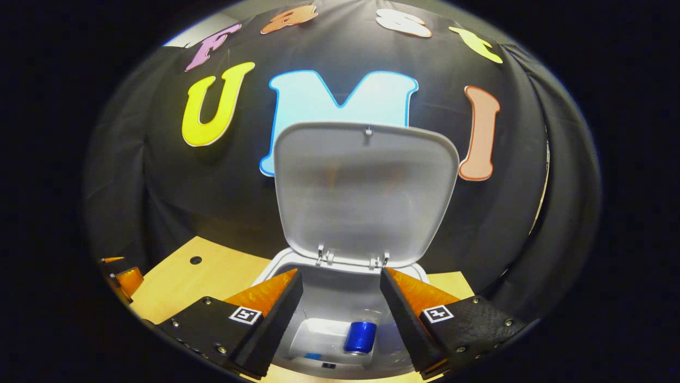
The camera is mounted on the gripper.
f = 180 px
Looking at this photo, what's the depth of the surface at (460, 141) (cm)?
roughly 32.5 centimetres
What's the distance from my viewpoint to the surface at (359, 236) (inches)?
roughly 6.7 inches
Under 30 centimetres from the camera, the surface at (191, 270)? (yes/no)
no
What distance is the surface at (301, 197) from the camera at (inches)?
roughly 6.0 inches
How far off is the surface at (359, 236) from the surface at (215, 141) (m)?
roughly 0.428 metres
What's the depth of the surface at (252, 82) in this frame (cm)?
roughly 29.3 centimetres
